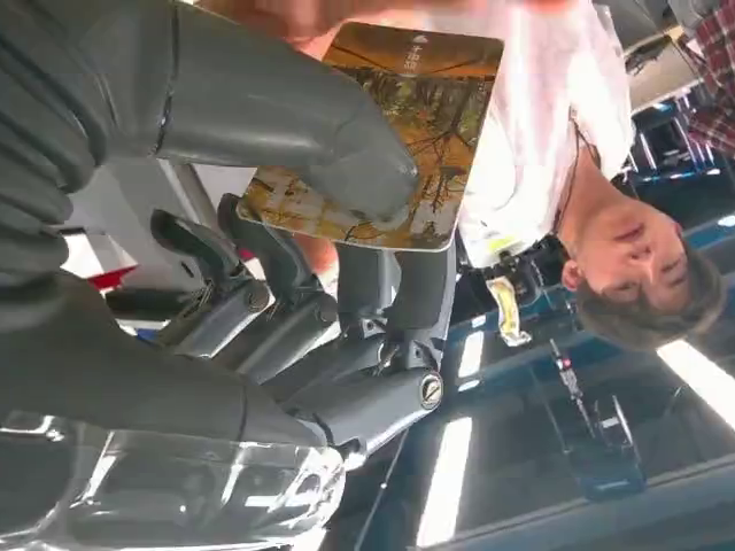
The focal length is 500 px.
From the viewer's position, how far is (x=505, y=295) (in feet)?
6.411

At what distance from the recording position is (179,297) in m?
1.244

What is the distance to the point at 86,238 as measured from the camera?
3671 mm

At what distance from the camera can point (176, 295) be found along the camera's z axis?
4.119 feet

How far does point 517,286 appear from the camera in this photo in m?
2.077

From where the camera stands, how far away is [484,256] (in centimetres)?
204.0
